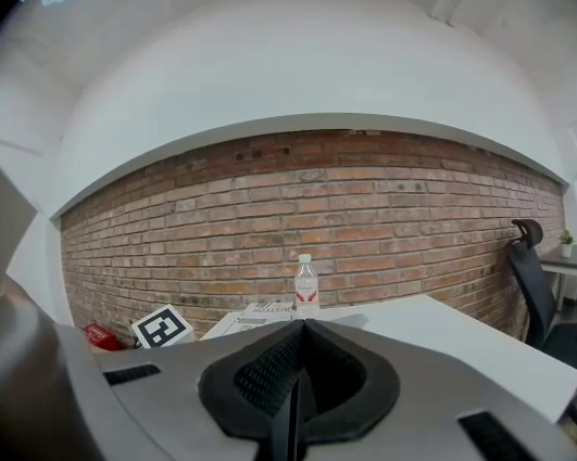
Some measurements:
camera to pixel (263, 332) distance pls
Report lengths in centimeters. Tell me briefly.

About 8.7 cm from the camera.

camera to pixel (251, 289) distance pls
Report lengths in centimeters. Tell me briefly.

About 61.6 cm from the camera.

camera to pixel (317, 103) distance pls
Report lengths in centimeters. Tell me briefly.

About 47.7 cm from the camera.

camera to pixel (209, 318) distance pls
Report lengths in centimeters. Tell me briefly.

About 63.2 cm from the camera.

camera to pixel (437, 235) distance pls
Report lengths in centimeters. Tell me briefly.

About 53.7 cm from the camera.

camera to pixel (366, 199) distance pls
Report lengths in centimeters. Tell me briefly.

About 58.3 cm from the camera.

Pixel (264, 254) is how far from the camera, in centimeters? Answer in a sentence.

The camera is 61.7 cm from pixel (264, 254).

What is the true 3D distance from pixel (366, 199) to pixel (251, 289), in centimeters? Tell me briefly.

Looks like 56.7 cm.

